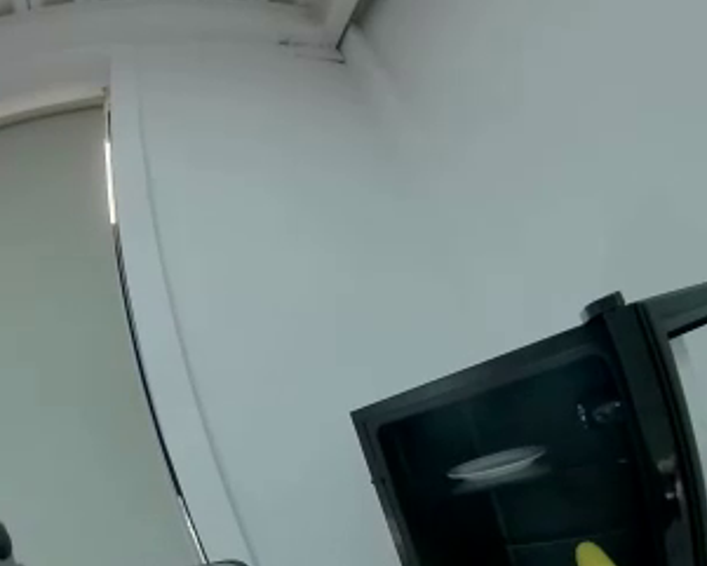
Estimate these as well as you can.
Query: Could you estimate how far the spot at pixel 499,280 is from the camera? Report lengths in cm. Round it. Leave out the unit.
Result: 108
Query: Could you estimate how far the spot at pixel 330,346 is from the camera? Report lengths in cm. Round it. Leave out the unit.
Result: 97
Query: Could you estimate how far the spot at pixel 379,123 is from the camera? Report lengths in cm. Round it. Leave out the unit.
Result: 150
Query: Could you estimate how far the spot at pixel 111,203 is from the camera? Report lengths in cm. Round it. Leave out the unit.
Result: 117
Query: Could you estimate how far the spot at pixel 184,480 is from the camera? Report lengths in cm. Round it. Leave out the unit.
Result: 66
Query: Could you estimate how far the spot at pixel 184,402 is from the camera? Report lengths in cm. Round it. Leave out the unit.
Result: 75
